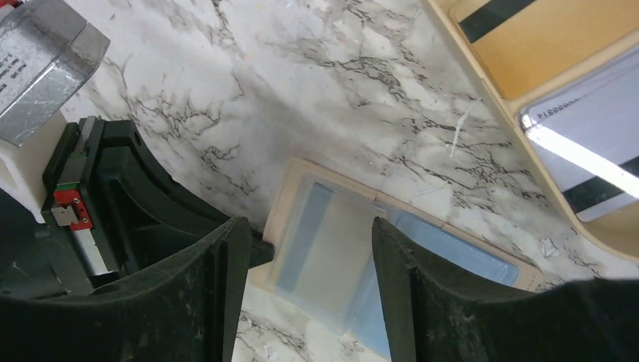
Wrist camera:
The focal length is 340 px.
Question: Give an estimate of the distance between point [292, 25] and point [380, 328]. (in millimetres)
Answer: roughly 205 mm

Question: So how far away from us is point [292, 25] in this picture? (in millimetres)
Answer: roughly 208 mm

Question: Work out how far point [120, 265] is from the camera's viewpoint. (in millimetres)
Answer: roughly 157 mm

Question: Figure out whether point [226, 28] or point [388, 28] is nearer the camera.
Answer: point [388, 28]

Question: Does point [151, 89] appear closer to the camera than point [333, 265] in this picture? (yes/no)
Answer: no

Question: the camera and point [380, 328] less than 400 mm apart? (yes/no)
Answer: yes

Question: Judging from the image, how far is point [226, 28] from point [120, 265]? (in millimetres)
Answer: roughly 160 mm

Question: how far between point [151, 89] and point [388, 28]
(in millimetres)
Answer: roughly 180 mm

